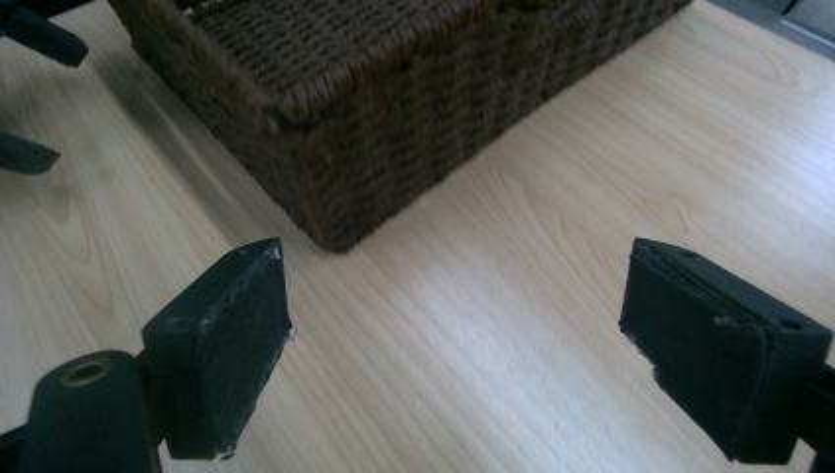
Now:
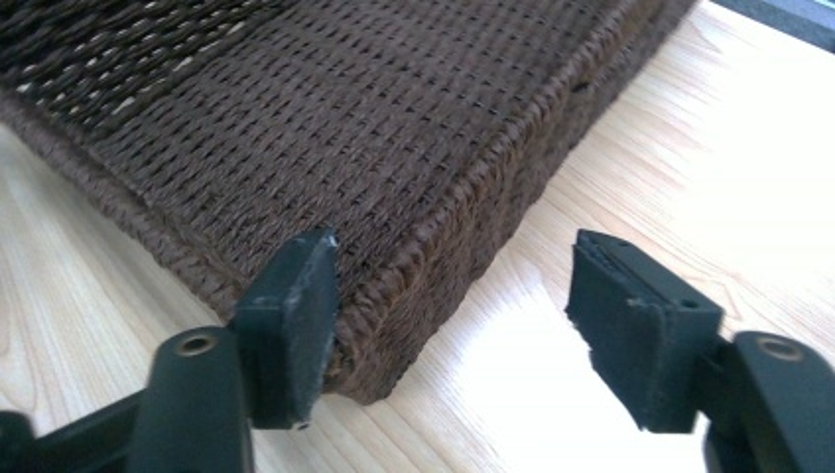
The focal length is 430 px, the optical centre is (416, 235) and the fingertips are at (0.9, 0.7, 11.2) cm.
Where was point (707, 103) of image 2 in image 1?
[701, 84]
